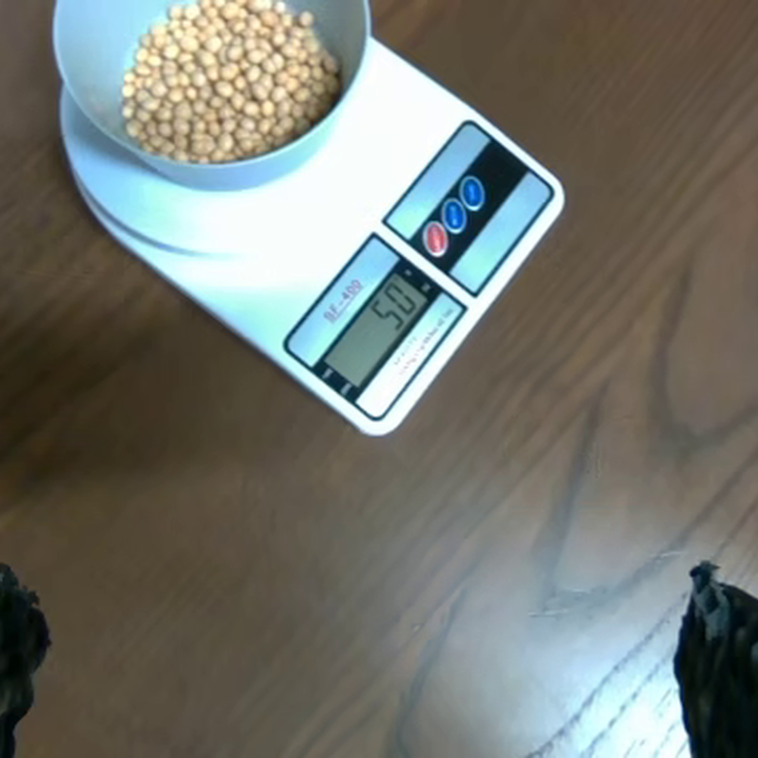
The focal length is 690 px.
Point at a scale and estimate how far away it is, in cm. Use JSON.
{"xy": [348, 262], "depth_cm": 30.7}
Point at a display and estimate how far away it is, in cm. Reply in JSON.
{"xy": [386, 318], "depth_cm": 30.7}
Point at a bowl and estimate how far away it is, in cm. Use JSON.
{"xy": [91, 74], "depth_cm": 26.9}
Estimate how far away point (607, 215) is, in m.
0.340
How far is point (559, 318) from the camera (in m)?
0.329
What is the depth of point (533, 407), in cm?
32.0
